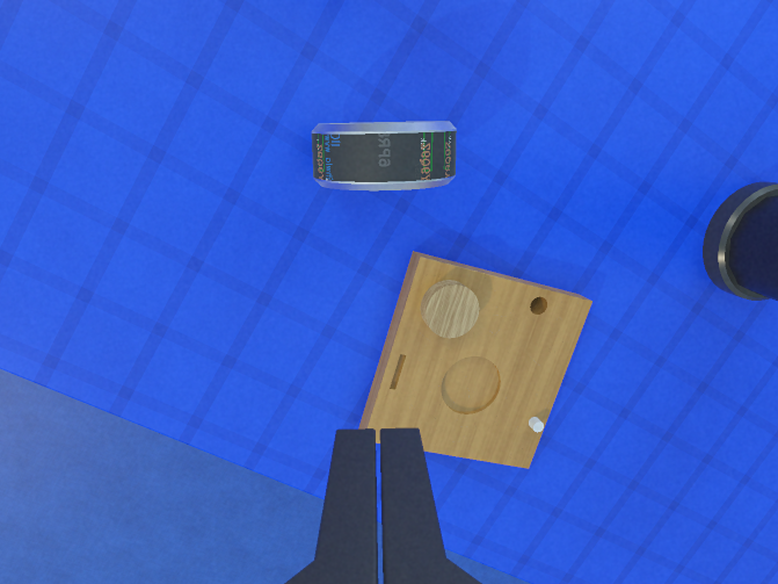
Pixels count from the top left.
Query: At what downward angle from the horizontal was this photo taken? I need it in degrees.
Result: 70
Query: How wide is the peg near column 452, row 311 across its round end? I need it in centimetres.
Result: 3.8
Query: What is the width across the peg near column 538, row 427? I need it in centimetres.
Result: 0.9
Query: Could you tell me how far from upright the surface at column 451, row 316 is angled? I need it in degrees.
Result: 90
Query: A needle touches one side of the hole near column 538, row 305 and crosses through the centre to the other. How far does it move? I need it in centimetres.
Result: 1.3
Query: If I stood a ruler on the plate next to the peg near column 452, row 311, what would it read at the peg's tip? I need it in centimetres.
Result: 1.3
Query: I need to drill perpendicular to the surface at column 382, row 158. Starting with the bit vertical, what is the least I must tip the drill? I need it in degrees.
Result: 15
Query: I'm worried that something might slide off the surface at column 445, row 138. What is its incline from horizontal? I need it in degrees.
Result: 42
